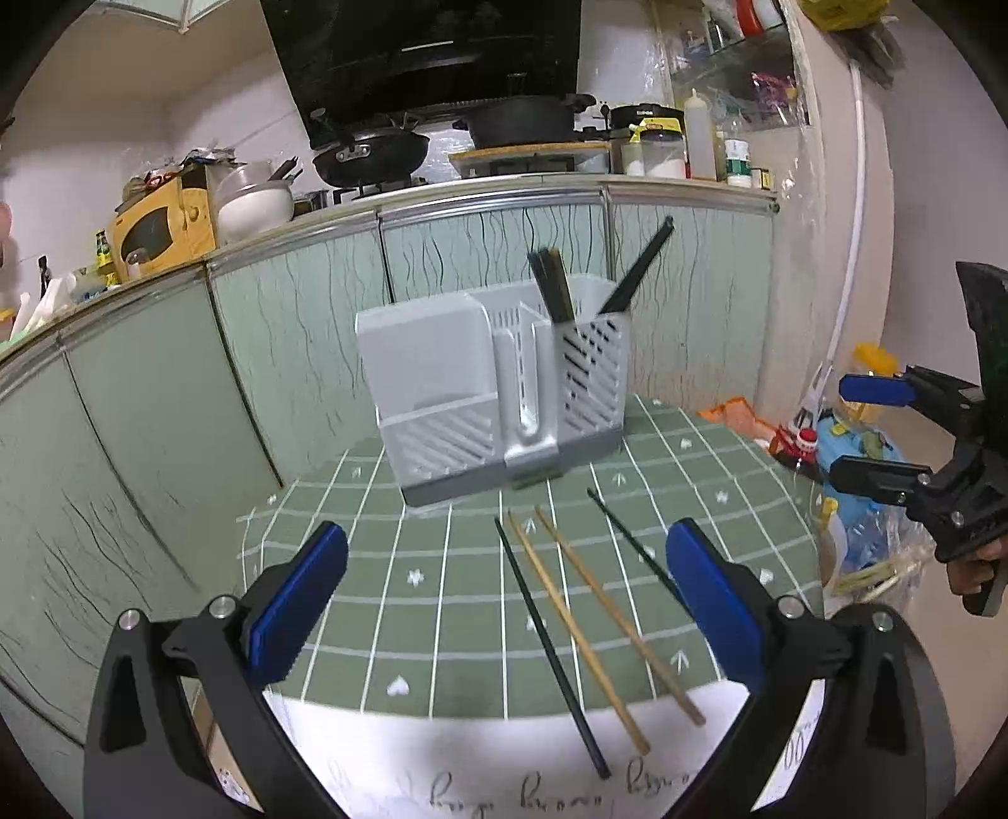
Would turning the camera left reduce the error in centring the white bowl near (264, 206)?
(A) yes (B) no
(A) yes
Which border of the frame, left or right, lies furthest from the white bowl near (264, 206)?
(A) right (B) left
(A) right
